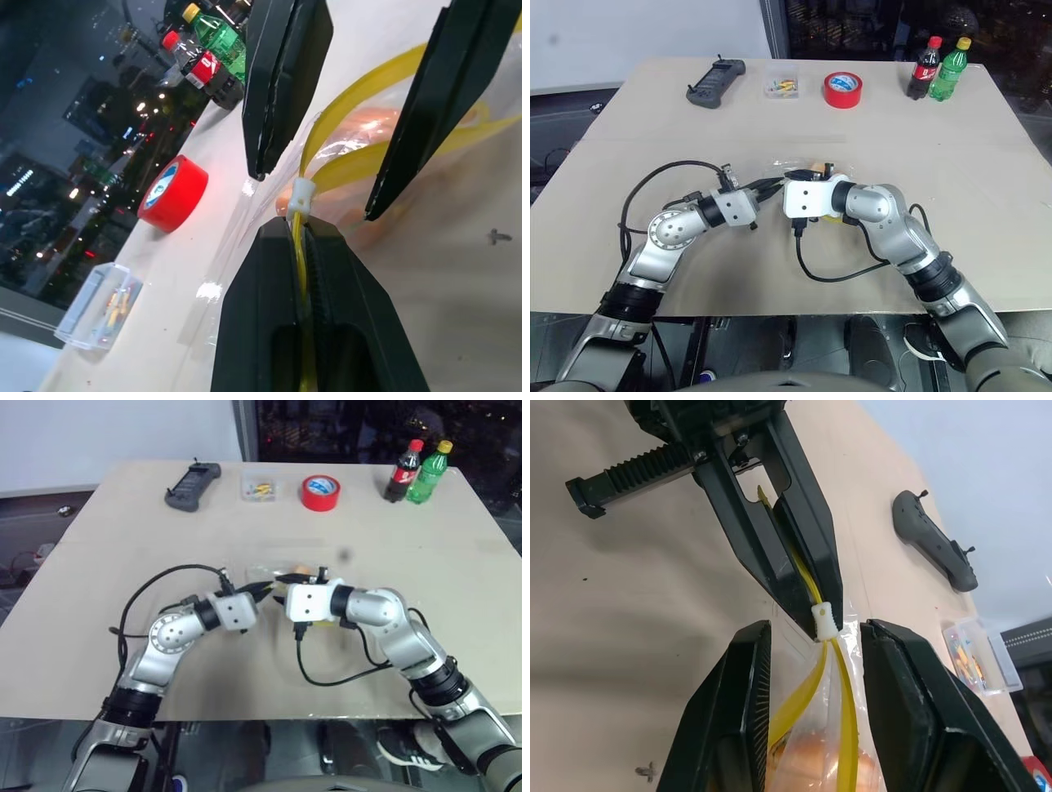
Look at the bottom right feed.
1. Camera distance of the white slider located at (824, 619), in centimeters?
Approx. 11 cm
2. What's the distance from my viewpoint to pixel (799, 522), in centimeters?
Approx. 11 cm
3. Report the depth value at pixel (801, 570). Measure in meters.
Approx. 0.11 m
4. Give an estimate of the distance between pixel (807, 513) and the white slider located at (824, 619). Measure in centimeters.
Approx. 4 cm
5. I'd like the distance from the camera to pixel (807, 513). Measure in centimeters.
Approx. 11 cm
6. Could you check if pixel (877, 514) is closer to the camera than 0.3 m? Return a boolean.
False
